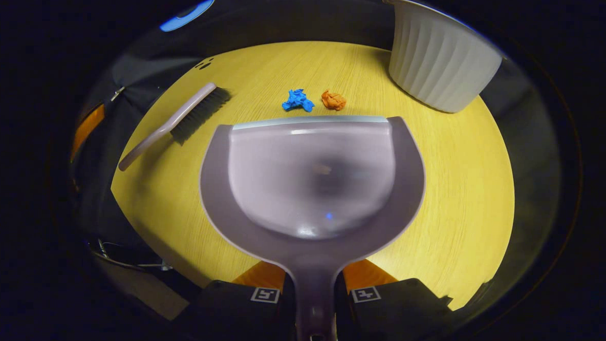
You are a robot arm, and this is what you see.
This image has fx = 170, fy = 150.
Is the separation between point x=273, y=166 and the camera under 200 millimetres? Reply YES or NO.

YES

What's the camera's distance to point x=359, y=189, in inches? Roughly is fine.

6

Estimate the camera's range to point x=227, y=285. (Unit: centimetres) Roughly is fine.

6

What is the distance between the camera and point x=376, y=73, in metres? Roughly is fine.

0.27

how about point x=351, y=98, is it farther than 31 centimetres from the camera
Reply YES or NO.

NO

